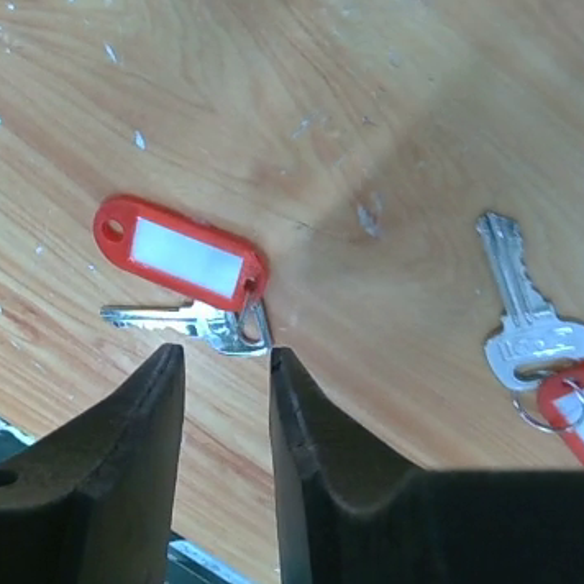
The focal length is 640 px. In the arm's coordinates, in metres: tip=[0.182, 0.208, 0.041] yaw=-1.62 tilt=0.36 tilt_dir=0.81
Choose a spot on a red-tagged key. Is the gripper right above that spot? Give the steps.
Red-tagged key: pixel (179, 253)
Spot straight below the gripper: (256, 293)
Gap right in the image ≈ -0.020 m
Gap up in the image ≈ 0.009 m
Image right, in the arm's axes = (cos(yaw), sin(yaw)) = (cos(-1.62), sin(-1.62)) = (-0.049, -0.999)
Image up, in the arm's axes = (-sin(yaw), cos(yaw)) = (0.999, -0.049)
Move = gap right × image right + gap up × image up = -0.020 × (-0.049, -0.999) + 0.009 × (0.999, -0.049) = (0.010, 0.020) m
Target = tip + move = (0.182, 0.208) + (0.010, 0.020) = (0.192, 0.228) m
Distance to move = √(0.010² + 0.020²) = 0.022 m
Lined up (within 0.02 m)? 0.022 ≥ 0.02, so no
